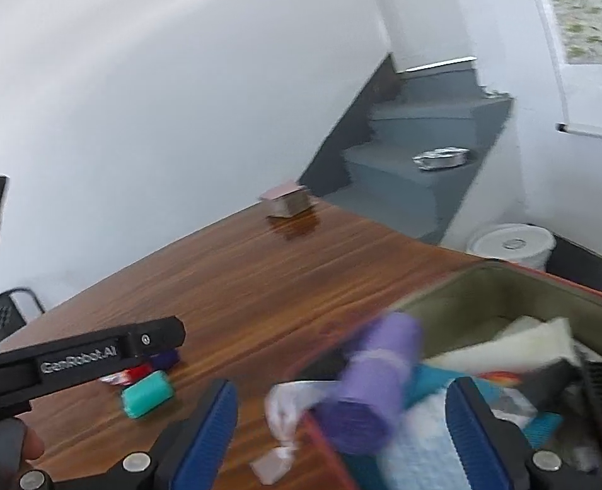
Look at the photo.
Q: Locate the red-rimmed storage box and estimate the distance from the camera (metres).
A: (588, 307), 0.188 meters
Q: Is a white-and-blue packet in the frame? Reply YES or NO.
A: YES
Q: Depth comparison between the spot at (62, 115) and the spot at (358, 381): which is farther? Tell me briefly.
A: That would be the spot at (62, 115).
Q: How far back from the lens is the purple roll? Tell me briefly.
A: 0.162 meters or so.
